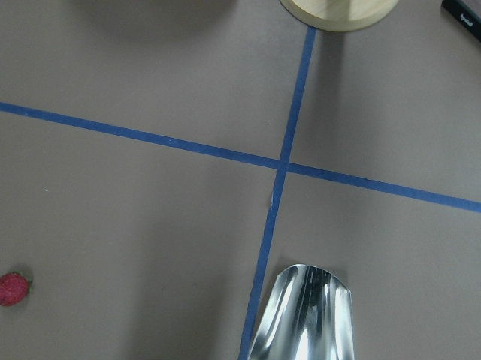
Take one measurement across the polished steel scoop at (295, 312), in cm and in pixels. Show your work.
Real size ≈ 8.2 cm
Endpoints: (264, 312), (351, 312)
Size in pixels = 351 - 264 = 87 px
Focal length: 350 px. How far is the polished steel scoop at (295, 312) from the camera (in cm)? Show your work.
Distance from the camera = focal length * real size / size in pixels = 350 * 8.2 / 87 = 33.0 cm
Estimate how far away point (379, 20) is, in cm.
37.8
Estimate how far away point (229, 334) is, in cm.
34.5
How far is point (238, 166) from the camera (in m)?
0.365
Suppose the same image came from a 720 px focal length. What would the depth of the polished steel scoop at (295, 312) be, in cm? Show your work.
Distance from the camera = focal length * real size / size in pixels = 720 * 8.2 / 87 = 67.9 cm
